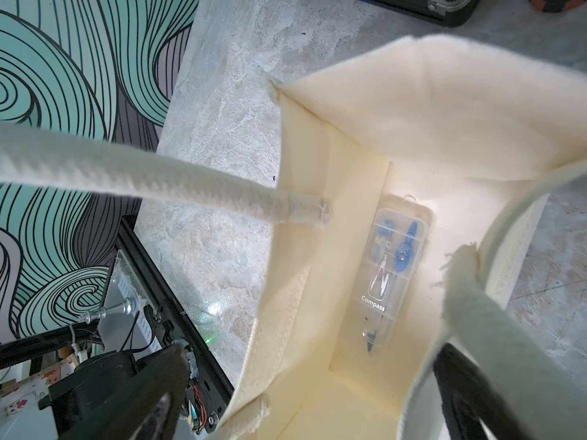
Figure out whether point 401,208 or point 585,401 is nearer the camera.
point 585,401

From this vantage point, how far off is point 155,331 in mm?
404

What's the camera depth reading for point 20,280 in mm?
472

